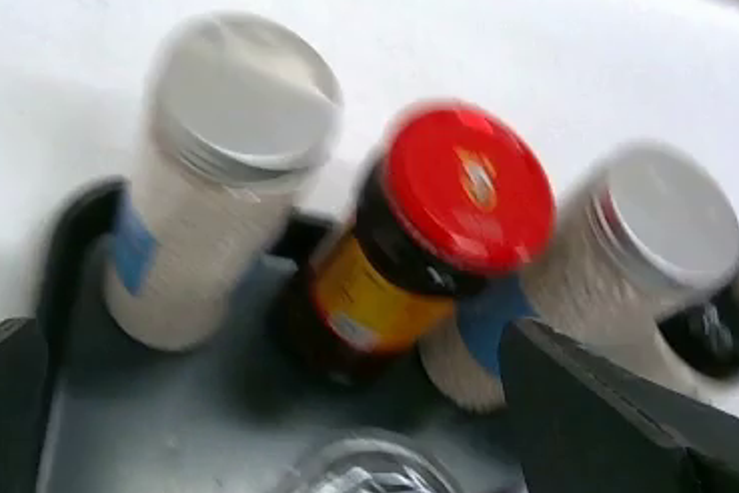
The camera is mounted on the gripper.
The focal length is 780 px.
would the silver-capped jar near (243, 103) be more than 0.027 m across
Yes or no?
Yes.
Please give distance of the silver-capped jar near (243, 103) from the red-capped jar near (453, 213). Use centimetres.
8.0 cm.
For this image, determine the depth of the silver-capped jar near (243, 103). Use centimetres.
23.5 cm.
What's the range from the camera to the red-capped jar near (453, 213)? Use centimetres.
26.1 cm.
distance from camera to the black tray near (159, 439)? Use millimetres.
329 mm.
